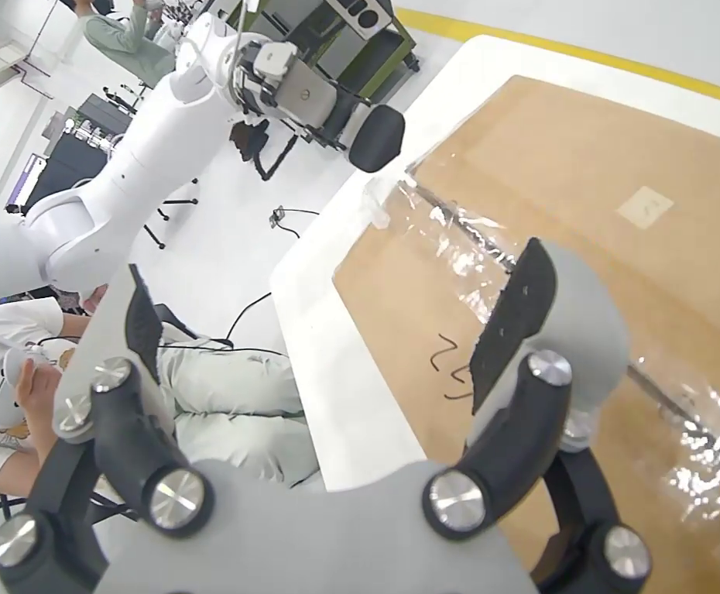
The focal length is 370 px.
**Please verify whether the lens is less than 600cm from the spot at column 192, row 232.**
yes

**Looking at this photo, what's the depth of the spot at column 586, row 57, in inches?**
~43.3in

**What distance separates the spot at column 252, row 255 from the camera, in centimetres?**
~212.2cm

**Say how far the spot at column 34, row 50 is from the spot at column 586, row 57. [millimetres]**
~6652mm

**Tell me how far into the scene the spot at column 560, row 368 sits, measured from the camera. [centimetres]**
~7.5cm

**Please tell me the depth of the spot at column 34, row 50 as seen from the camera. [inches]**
~164.4in

